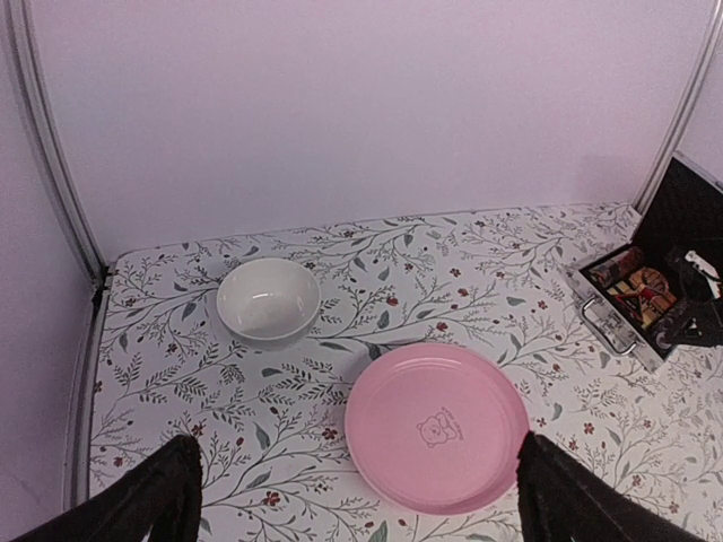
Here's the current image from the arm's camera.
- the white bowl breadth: 11.5 centimeters.
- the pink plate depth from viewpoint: 37.7 centimeters.
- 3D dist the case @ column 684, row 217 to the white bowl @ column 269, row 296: 66.7 centimeters.
